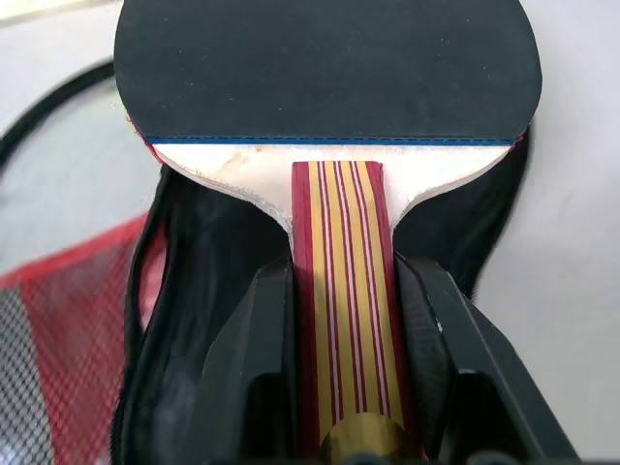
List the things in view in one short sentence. A table tennis paddle with a striped handle, a black gripper, and a black and red bag with mesh lie in view over a pale surface.
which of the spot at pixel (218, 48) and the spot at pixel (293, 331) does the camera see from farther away the spot at pixel (218, 48)
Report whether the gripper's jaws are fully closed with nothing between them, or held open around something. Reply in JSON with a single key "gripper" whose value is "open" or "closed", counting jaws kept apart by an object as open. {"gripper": "open"}
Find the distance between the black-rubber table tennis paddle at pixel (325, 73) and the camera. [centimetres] 12.0 centimetres
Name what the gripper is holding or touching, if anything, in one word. Paddle
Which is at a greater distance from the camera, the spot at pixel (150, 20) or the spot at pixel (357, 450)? the spot at pixel (150, 20)
